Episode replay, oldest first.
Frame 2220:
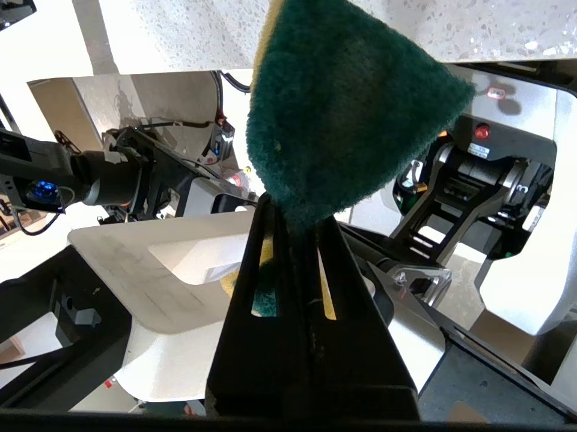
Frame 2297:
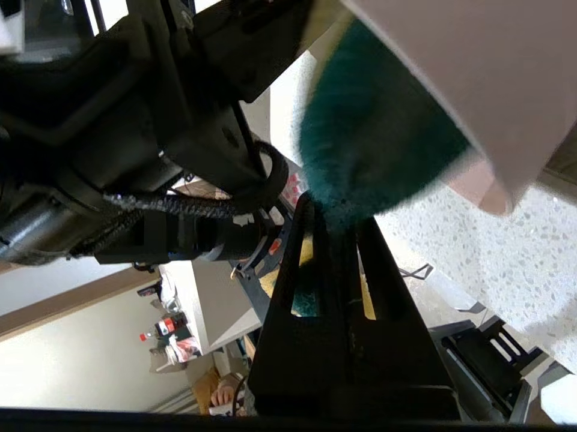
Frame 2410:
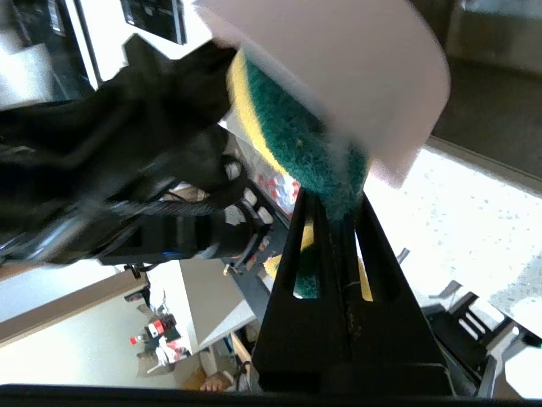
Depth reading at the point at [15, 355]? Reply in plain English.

About 327.0cm.

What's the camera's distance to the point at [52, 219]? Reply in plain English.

I'd say 21.6cm.

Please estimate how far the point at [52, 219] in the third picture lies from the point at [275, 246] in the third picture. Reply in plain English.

Around 38.2cm.

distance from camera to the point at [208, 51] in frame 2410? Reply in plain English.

19.5cm or so.

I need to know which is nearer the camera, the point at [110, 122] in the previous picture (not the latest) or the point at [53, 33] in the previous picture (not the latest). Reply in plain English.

The point at [110, 122] in the previous picture (not the latest), I think.

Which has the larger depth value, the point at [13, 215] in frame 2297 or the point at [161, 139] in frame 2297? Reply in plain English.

Probably the point at [13, 215] in frame 2297.

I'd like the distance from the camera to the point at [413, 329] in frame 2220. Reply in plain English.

Maybe 35.4cm.

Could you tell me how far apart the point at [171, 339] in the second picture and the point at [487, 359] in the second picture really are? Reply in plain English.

I'd say 132.6cm.

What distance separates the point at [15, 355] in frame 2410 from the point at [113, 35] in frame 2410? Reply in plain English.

About 346.4cm.

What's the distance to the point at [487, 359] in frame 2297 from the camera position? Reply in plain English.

The depth is 75.0cm.

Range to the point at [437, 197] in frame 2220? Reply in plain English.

Estimated at 96.0cm.

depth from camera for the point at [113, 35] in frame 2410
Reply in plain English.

89.1cm from the camera.

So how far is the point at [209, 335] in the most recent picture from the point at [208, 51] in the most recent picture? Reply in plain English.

Approximately 166.7cm.

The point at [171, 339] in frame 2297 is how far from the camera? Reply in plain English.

Roughly 168.8cm from the viewpoint.

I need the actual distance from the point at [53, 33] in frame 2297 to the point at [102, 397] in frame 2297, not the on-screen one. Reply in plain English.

I get 384.2cm.

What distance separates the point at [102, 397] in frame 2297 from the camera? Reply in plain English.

The camera is 384.8cm from the point at [102, 397] in frame 2297.

